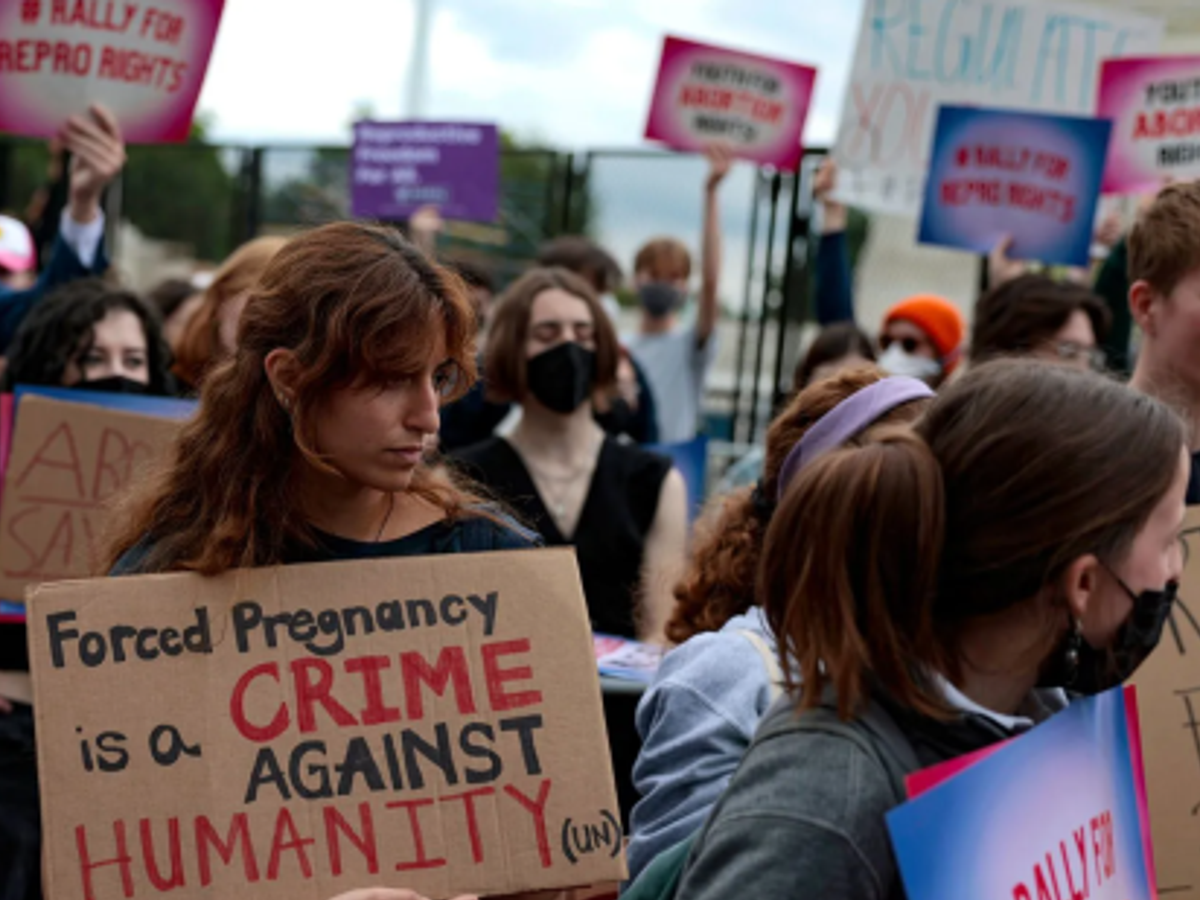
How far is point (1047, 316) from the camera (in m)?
5.035
